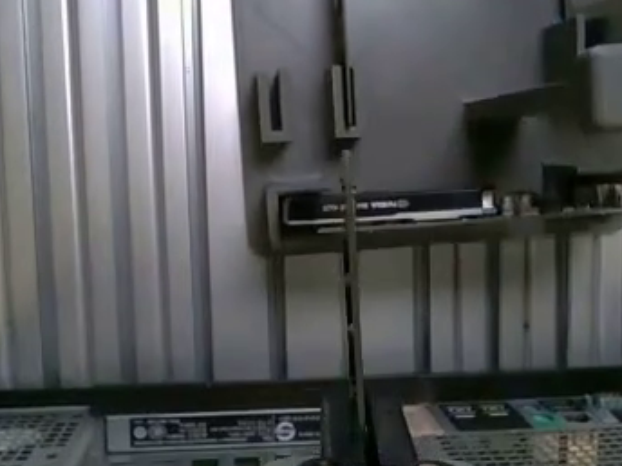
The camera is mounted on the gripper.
> In this image, which is closer: the point at [33, 436] or the point at [411, 284]?
the point at [33, 436]
> Is the point at [559, 448] more remote from the camera than the point at [523, 389]? Yes or no?
no
> For this image, determine the depth of the point at [463, 311].
395 mm
> What's the spatial distance between the point at [411, 284] and the point at [621, 215]?
125 mm
> Say the depth of the point at [621, 215].
398 mm
> How far does the point at [561, 13] lie from the point of view of this shot?
374 mm
